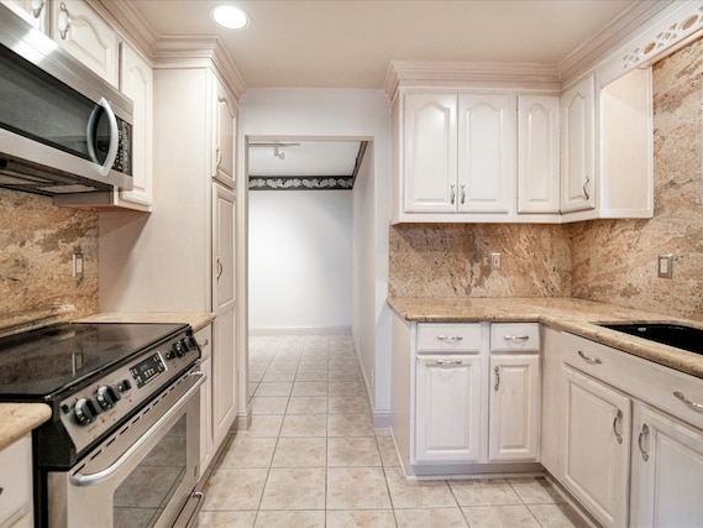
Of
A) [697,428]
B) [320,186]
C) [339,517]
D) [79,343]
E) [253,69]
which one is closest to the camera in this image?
[697,428]

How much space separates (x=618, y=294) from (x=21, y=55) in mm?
2920

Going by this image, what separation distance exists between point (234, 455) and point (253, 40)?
245 cm

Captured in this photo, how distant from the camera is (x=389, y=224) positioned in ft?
8.85

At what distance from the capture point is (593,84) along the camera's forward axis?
211 cm

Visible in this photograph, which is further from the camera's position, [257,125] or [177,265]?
[257,125]

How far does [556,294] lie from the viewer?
8.82 ft

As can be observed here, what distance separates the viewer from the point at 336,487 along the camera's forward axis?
2.04 metres

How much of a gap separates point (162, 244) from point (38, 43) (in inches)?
42.0

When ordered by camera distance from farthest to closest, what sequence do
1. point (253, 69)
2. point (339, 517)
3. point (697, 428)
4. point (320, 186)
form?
point (320, 186), point (253, 69), point (339, 517), point (697, 428)

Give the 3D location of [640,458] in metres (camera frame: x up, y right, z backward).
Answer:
(-0.71, 1.05, -1.36)

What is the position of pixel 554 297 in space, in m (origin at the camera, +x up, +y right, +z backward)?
(-0.24, 1.45, -2.68)

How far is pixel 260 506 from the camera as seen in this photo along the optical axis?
1.89m

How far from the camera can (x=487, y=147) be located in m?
2.37

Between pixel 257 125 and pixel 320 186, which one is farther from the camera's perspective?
pixel 320 186

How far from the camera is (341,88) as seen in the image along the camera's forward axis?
2.68 metres

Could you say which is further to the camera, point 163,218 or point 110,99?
point 163,218

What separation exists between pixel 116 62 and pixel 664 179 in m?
2.75

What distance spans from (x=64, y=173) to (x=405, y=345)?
1729mm

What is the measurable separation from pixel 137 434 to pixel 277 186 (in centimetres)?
470

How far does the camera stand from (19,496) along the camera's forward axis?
846mm

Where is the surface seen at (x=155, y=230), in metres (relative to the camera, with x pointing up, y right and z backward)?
(0.18, -1.07, -2.05)

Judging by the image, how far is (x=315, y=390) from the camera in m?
3.45
